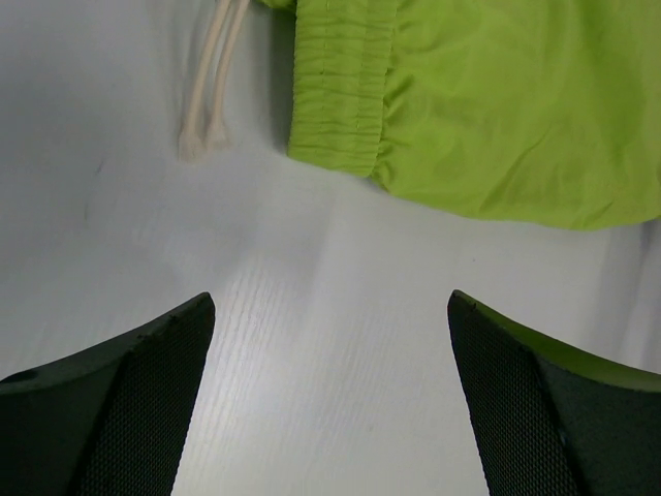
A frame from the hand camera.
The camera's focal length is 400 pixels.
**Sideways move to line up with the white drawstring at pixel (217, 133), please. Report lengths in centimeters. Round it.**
From here, 5 cm to the left.

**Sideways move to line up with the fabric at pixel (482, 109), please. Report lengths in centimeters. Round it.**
From here, 9 cm to the right.

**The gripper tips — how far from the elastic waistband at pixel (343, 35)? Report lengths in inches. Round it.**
About 4 in straight-line.

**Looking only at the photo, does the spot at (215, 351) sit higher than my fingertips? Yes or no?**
No.

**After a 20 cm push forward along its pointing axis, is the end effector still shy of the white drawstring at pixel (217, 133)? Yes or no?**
no

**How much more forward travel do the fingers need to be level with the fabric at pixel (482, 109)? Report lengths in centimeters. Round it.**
I'd say 12 cm.

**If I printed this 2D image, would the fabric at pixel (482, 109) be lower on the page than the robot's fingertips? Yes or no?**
No.

